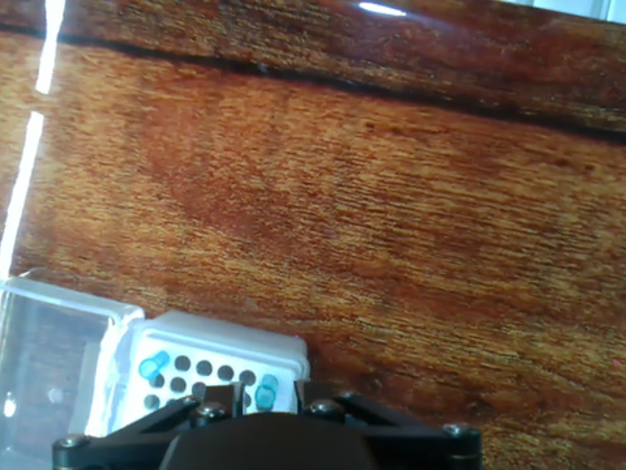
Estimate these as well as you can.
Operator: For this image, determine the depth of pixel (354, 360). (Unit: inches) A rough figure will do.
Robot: 13 inches
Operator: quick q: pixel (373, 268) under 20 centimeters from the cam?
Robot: no
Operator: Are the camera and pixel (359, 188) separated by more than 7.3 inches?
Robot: yes
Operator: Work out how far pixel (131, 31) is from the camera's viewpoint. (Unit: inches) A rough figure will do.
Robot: 13 inches
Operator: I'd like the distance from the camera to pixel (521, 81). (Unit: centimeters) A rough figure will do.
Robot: 33 centimeters
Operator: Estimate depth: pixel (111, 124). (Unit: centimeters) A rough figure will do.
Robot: 33 centimeters
